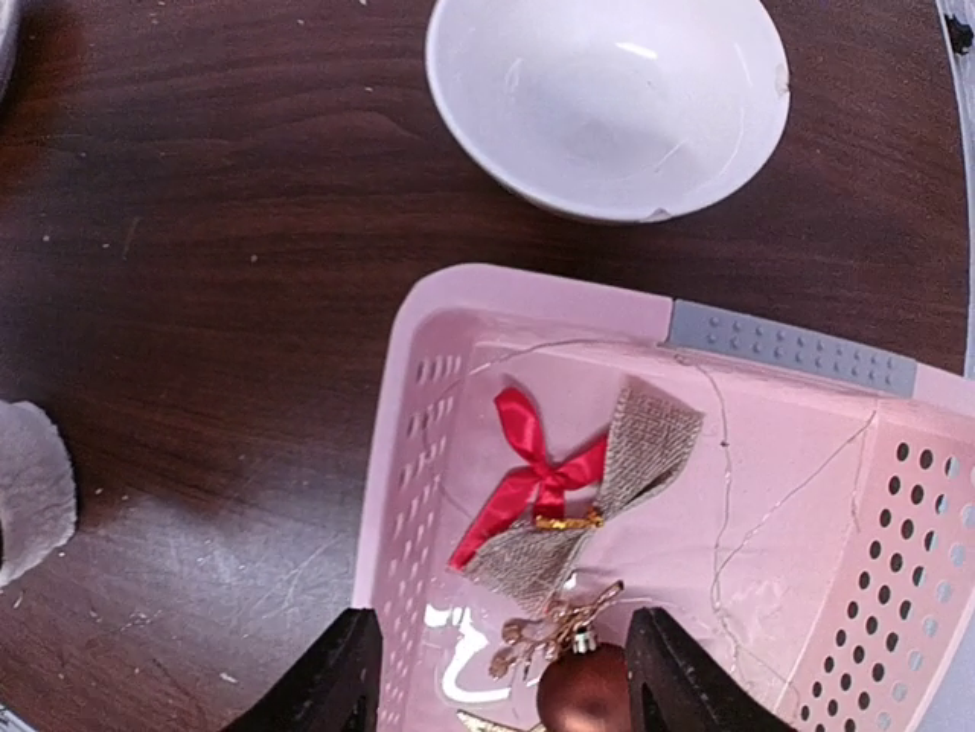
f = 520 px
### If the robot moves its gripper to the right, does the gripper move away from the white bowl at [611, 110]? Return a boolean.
False

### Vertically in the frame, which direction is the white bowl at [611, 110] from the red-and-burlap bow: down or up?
Up

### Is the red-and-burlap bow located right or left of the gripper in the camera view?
Right

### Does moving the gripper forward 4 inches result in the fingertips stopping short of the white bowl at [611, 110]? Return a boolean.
True

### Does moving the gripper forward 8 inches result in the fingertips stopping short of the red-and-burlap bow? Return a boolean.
False

